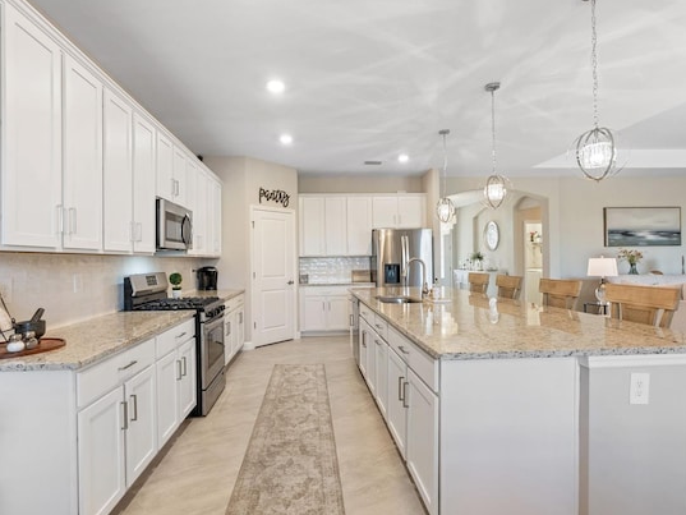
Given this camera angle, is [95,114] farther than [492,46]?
No

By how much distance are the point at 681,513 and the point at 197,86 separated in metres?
3.95

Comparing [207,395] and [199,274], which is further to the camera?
[199,274]

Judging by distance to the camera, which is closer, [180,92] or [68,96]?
[68,96]

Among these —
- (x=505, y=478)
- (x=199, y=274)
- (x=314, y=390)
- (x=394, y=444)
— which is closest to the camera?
(x=505, y=478)

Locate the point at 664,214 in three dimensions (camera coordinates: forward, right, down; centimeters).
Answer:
(723, 587, -79)

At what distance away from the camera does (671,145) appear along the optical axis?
18.8ft

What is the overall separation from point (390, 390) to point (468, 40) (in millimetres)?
2375

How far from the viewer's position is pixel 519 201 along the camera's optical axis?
8778 millimetres

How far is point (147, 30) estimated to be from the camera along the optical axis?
91.4 inches

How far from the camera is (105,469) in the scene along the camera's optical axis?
1.66 metres

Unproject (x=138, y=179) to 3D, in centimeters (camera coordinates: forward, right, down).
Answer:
(266, -147, -56)

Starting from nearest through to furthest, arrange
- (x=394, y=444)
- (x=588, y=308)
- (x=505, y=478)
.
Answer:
(x=505, y=478)
(x=394, y=444)
(x=588, y=308)

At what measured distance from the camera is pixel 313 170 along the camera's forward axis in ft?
20.5

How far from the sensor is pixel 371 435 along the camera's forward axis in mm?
2741

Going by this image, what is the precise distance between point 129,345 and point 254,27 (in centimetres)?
201

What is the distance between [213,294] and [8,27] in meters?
3.15

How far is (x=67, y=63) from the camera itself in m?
1.84

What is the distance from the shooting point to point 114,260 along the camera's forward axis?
115 inches

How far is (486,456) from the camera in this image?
1629 millimetres

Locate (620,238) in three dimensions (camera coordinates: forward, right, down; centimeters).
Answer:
(712, 501, -35)

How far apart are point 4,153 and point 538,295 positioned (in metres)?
9.15

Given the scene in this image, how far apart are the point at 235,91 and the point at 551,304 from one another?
3.22 m
